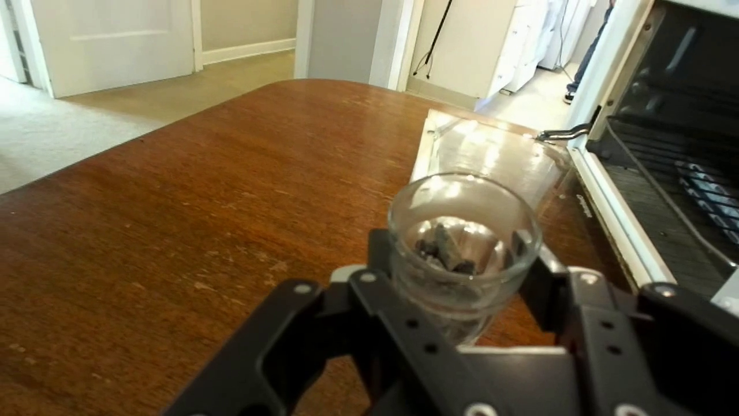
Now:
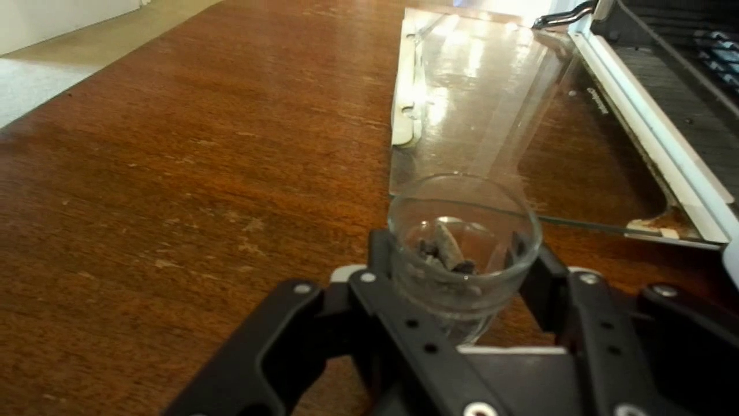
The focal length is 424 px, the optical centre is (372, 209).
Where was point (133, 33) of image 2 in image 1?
[181, 94]
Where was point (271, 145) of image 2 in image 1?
[302, 204]
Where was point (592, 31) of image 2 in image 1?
[587, 148]
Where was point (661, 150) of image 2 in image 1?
[633, 254]
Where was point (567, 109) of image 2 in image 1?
[560, 210]
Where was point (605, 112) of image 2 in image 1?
[589, 216]
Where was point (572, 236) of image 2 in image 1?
hidden
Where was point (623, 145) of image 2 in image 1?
[605, 247]
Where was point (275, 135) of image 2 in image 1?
[306, 196]
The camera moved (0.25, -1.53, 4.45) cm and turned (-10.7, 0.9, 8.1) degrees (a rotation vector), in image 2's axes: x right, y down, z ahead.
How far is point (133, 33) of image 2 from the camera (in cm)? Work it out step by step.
Match in image 1: (181, 94)
Lens distortion: small
Without the rotation = (181, 94) rotated by (10.7, -0.9, -8.1) degrees = (139, 34)
Shift in x = 139 - 133 = 6 px, too small to triangulate
Depth by eye ≈ 220.3 cm
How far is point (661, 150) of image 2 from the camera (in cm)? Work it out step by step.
Match in image 1: (633, 254)
Lens distortion: small
Without the rotation = (633, 254) rotated by (10.7, -0.9, -8.1) degrees = (623, 138)
Shift in x = 623 - 661 = -38 px
Pixels from centre = 623 - 372 = 251 px
Depth = (focal length · move right - pixels from centre · move ahead) / shift = (424 · 0.25 - 251 · 4.45) / (-38) = (106 - 1116.95) / (-38) = -1010.95 / (-38) = 26.6 cm
